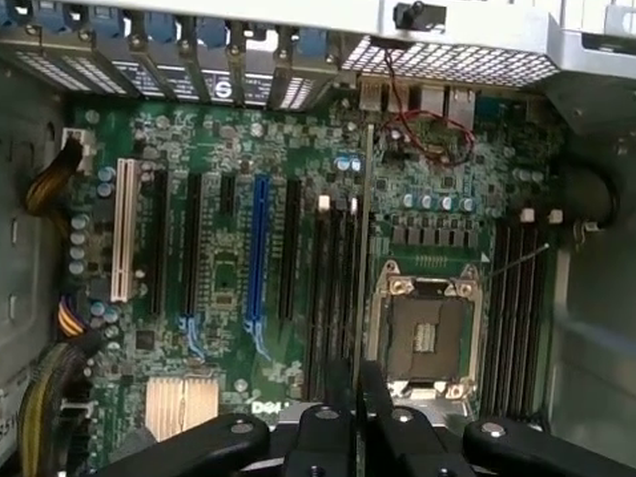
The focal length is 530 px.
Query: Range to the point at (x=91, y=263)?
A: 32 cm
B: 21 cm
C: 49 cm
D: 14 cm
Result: A: 32 cm
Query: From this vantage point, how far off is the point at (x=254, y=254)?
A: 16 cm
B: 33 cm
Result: B: 33 cm
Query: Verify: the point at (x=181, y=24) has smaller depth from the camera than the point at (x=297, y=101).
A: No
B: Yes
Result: B: Yes
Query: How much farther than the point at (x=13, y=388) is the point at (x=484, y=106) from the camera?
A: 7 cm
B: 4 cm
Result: A: 7 cm
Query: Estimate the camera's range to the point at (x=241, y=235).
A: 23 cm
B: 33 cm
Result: B: 33 cm
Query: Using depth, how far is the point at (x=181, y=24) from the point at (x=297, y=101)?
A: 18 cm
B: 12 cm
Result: B: 12 cm
